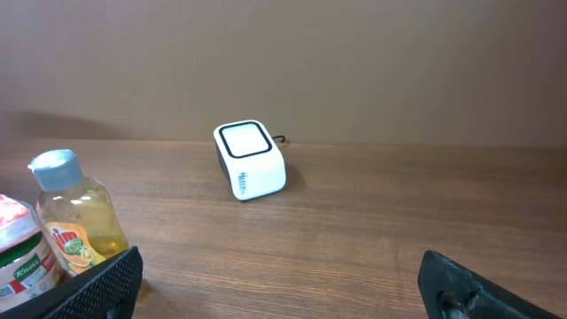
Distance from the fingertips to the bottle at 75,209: 22.8 cm.
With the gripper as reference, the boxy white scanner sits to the left.
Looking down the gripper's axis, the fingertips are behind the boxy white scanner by 32.8 cm.
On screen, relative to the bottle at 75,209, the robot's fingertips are lower.
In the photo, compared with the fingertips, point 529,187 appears higher.
